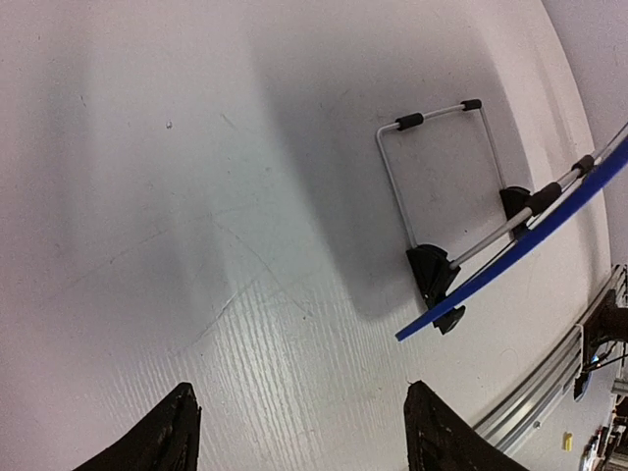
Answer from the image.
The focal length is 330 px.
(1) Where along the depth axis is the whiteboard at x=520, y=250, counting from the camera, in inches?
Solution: 4.3 inches
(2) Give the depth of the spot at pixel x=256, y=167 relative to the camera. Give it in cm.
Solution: 21.0 centimeters
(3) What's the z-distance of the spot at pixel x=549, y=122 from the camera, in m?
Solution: 0.401 meters
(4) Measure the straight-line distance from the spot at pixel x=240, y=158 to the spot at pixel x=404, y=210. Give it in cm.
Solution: 13.3 centimeters
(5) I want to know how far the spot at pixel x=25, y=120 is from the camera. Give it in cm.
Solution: 14.9 centimeters
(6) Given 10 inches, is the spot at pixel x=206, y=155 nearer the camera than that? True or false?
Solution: True
